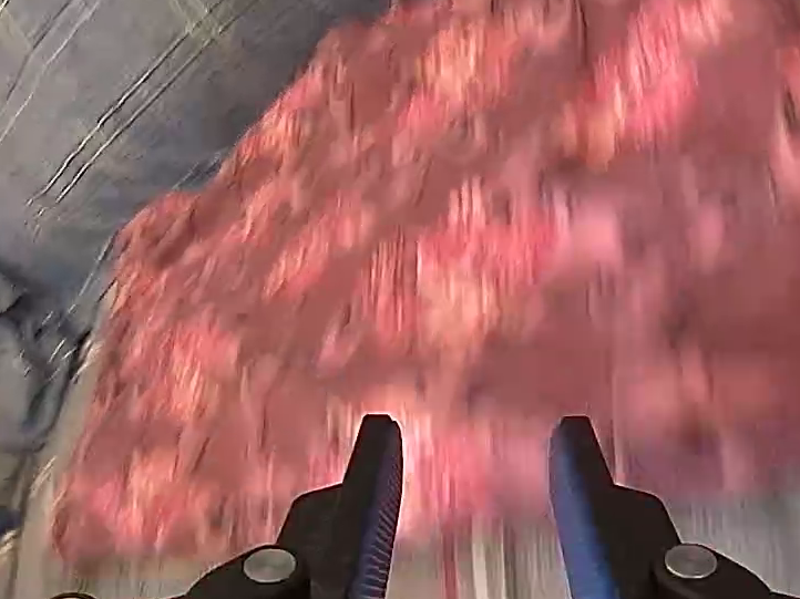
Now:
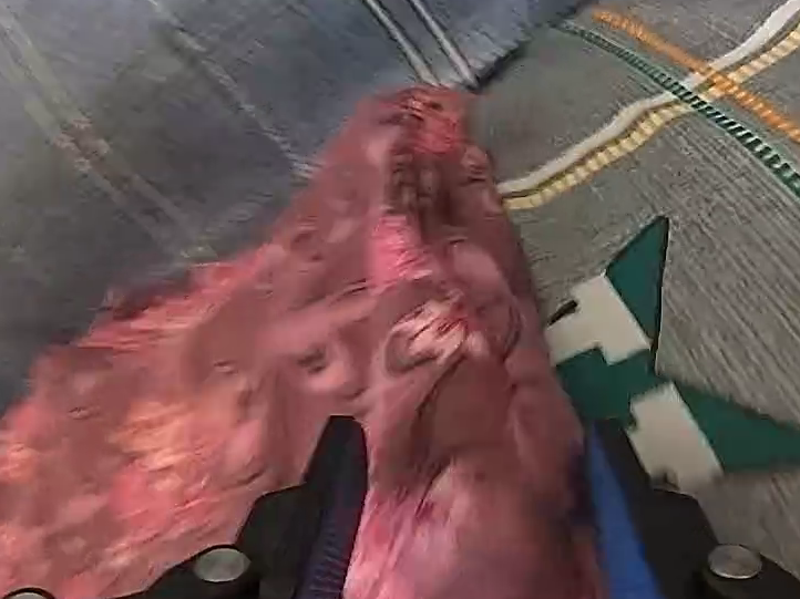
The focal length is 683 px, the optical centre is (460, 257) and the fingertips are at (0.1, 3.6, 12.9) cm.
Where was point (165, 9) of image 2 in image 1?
out of view
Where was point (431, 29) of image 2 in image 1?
out of view
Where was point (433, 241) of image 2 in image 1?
out of view
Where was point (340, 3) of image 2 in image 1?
out of view
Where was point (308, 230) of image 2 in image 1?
out of view
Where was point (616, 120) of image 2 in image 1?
out of view
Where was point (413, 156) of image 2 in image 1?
out of view
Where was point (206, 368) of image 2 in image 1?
[501, 7]
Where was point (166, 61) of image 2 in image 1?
out of view
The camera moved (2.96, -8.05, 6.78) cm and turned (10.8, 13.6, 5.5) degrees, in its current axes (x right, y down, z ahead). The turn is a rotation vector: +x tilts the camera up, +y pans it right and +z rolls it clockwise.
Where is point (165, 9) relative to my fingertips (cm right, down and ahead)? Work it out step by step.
Match in image 1: out of view, so can't triangulate
Estimated depth ≈ 25.2 cm
Right of the camera ≈ -12.3 cm
Down from the camera ≈ -10.4 cm
From the fingertips = (right, down, depth) − fingertips = (-12.3, -10.4, 25.2) − (0.1, 3.6, 12.9) = (-12.4, -14.0, 12.3) cm
Between the fingers? no
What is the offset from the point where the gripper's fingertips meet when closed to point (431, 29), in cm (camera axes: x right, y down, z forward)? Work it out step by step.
Match in image 1: out of view, so can't triangulate
Estimated depth ≈ 26.7 cm
Right of the camera ≈ -1.2 cm
Down from the camera ≈ -9.3 cm
From the fingertips = (right, down, depth) − fingertips = (-1.2, -9.3, 26.7) − (0.1, 3.6, 12.9) = (-1.3, -12.9, 13.8) cm
Between the fingers? no
